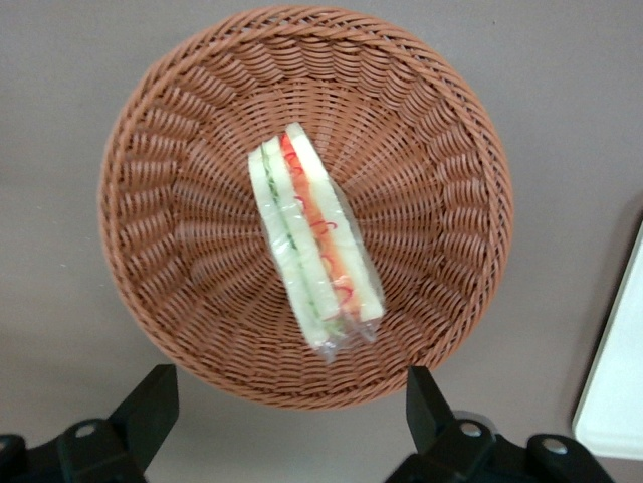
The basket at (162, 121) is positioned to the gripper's left.
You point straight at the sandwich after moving 0.8 centimeters to the right and 4.4 centimeters up.
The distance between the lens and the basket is 26.9 centimeters.
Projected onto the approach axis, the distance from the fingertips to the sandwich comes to 7.6 centimeters.
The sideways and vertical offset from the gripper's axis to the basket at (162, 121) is 9.9 centimeters to the left and 12.0 centimeters up.
